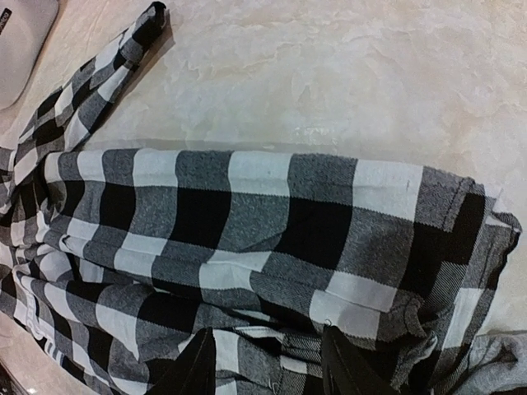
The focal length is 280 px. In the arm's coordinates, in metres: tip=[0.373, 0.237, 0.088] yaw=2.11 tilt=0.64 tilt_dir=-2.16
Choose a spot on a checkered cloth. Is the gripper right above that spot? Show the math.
Checkered cloth: at (134, 250)
Where the gripper would land: (296, 307)
Offset right in the image ≈ -0.122 m
Offset up in the image ≈ 0.028 m
Image right, in the arm's axes = (cos(yaw), sin(yaw)) = (cos(2.11), sin(2.11)) = (-0.513, 0.858)
Image up, in the arm's axes = (-sin(yaw), cos(yaw)) = (-0.858, -0.513)
Move = offset right · image right + offset up · image up = -0.122 · (-0.513, 0.858) + 0.028 · (-0.858, -0.513) = (0.039, -0.119) m
Target = tip + move = (0.373, 0.237) + (0.039, -0.119) = (0.412, 0.118) m
Distance to move = √(0.039² + (-0.119)²) = 0.125 m
Lined up (within 0.02 m)? 0.125 ≥ 0.02, so no
